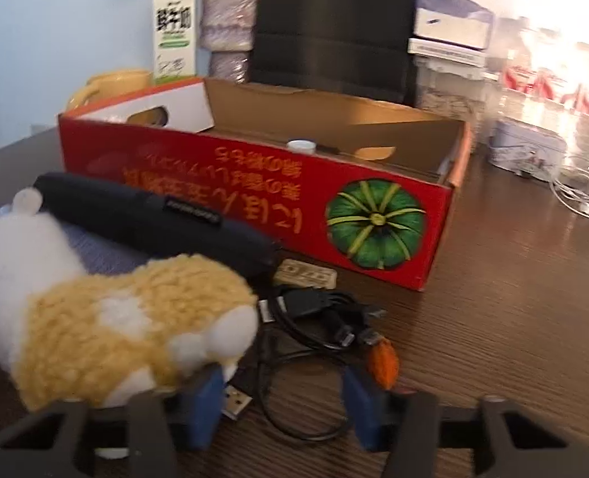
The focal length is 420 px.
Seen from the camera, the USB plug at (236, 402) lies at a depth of 16.6 centimetres.
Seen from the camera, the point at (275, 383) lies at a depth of 18.1 centimetres.
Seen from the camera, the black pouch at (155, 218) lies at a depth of 19.8 centimetres.
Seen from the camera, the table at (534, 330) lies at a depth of 22.5 centimetres.
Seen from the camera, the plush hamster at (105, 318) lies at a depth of 12.3 centimetres.
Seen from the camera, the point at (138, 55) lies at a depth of 89.1 centimetres.
